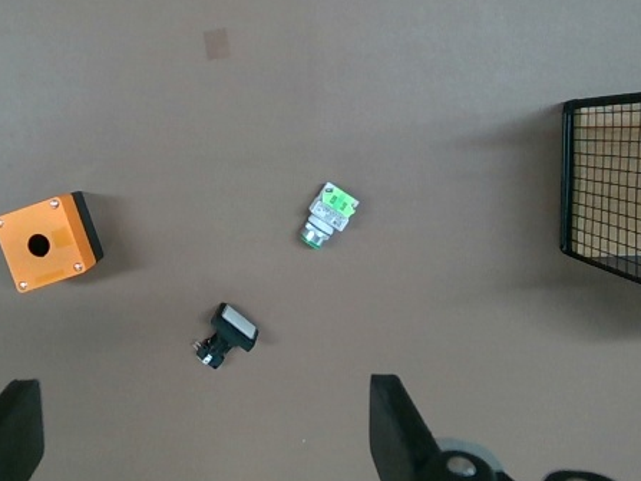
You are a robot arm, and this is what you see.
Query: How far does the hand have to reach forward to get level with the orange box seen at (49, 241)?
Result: Approx. 36.1 cm.
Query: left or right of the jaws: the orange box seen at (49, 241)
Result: Left.
